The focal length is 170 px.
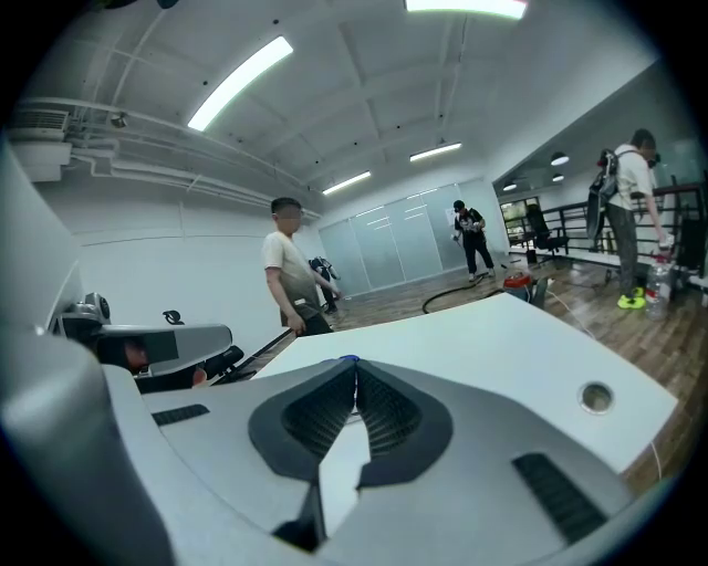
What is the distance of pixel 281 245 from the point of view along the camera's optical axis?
37.03 inches

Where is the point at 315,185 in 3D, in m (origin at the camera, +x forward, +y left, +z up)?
(4.263, 1.126, 2.678)

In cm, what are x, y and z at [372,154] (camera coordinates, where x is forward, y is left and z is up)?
(354.9, -40.3, 311.9)

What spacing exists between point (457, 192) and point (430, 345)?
4.753 meters

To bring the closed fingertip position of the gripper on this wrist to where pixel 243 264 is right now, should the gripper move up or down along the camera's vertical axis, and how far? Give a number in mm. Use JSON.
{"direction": "up", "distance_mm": 330}

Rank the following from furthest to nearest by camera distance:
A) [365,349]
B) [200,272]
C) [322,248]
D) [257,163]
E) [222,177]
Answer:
[322,248] > [257,163] > [222,177] > [200,272] > [365,349]

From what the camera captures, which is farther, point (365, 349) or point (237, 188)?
point (237, 188)

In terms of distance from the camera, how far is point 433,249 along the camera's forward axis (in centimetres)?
408.5

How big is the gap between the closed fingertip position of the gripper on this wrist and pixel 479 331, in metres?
0.414

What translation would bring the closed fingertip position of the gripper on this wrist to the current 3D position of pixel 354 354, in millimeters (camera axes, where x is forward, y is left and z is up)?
(357, -3, -163)

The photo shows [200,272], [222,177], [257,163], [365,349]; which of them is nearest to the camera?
[365,349]

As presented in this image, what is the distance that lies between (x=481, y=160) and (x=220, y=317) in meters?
6.625

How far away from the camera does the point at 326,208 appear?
482.4 cm

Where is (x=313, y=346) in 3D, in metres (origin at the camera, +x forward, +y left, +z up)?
(0.593, 0.159, -0.249)

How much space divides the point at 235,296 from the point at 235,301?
0.075 m

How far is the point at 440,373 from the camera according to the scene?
0.283 meters

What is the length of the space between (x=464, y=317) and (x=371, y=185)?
474.8cm

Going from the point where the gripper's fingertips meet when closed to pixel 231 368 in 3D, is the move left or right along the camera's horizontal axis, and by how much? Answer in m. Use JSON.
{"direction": "left", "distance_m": 1.443}

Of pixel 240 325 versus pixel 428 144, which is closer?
pixel 240 325

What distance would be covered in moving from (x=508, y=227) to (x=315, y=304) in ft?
17.143

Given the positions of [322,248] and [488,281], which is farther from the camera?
[322,248]

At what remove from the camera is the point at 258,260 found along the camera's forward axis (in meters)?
2.967

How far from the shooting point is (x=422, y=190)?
12.886 feet

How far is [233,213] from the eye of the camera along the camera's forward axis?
8.651ft

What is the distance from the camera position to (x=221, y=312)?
2066mm

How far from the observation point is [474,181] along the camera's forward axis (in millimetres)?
3460

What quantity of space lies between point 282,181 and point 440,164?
4030mm
